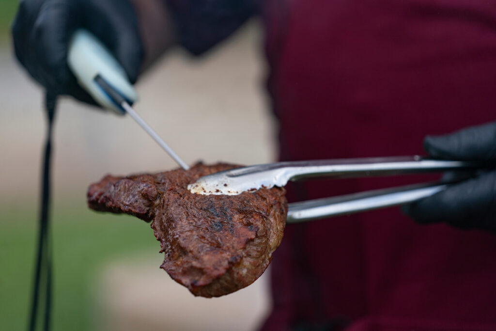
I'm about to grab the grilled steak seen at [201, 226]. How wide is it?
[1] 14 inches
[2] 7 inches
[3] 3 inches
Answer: [3] 3 inches
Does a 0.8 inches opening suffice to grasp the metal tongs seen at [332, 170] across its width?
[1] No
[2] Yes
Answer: [1] No
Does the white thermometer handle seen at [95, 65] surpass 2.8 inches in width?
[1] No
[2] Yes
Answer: [1] No
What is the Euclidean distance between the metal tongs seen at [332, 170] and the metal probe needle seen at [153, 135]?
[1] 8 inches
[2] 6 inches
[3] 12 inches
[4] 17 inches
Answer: [2] 6 inches
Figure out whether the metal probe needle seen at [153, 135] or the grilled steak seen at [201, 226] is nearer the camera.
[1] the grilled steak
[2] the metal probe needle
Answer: [1] the grilled steak
